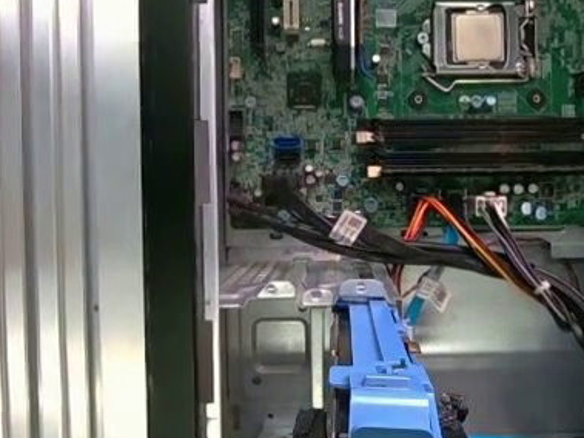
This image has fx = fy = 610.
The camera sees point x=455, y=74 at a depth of 14.6 in.
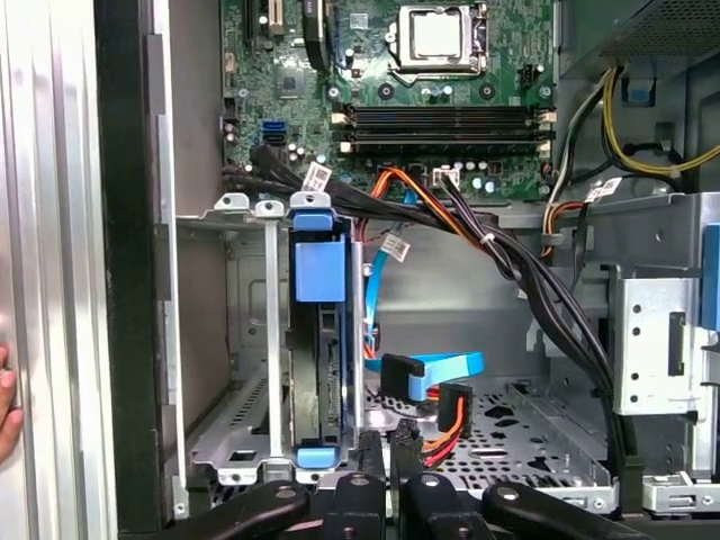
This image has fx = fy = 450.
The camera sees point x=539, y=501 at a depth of 4.2 in.
